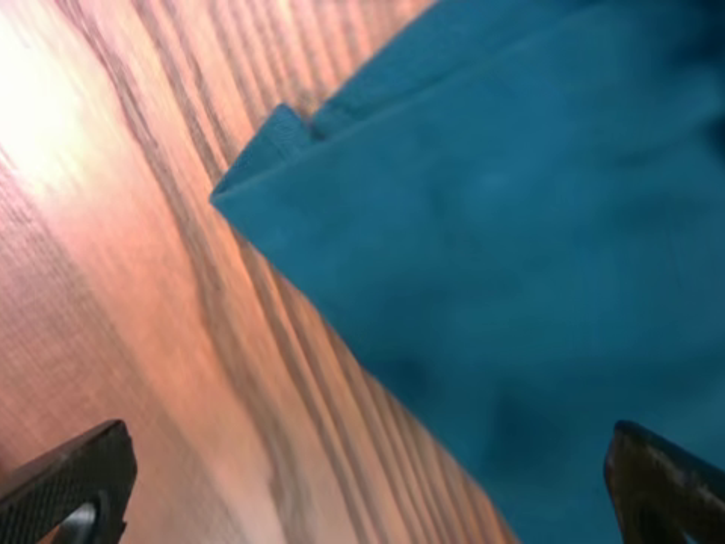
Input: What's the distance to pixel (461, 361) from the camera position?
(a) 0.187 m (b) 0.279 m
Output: (a)
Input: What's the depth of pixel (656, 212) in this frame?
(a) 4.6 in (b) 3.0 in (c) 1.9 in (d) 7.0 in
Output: (d)
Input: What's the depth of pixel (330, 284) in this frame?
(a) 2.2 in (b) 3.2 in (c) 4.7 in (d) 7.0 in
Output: (d)
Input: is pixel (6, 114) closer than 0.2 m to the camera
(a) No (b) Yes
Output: (b)
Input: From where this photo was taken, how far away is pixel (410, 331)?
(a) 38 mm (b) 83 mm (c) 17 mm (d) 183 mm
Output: (d)
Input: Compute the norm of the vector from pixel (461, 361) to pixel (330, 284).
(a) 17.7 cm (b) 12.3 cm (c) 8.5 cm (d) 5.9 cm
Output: (d)
